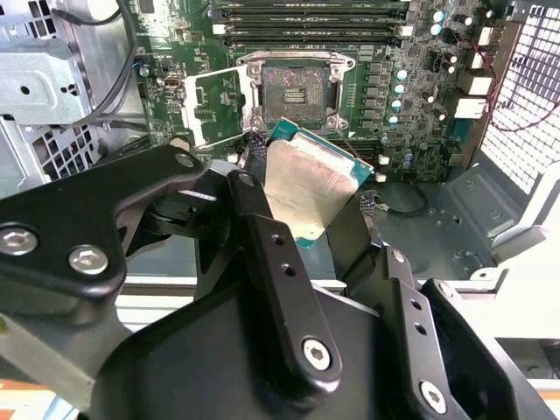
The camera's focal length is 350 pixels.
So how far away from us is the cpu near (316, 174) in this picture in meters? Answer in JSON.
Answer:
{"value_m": 0.141}
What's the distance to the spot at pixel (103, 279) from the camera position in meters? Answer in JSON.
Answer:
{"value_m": 0.061}
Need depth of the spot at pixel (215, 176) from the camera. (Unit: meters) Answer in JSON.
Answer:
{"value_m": 0.114}
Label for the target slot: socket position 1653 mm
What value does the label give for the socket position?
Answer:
1653 mm
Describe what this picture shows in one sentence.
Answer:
A black robotic gripper holds a CPU above an open socket on a green motherboard inside a metal computer case.
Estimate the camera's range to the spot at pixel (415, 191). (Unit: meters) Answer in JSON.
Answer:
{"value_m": 0.351}
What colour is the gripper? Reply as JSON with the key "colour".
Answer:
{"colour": "black"}
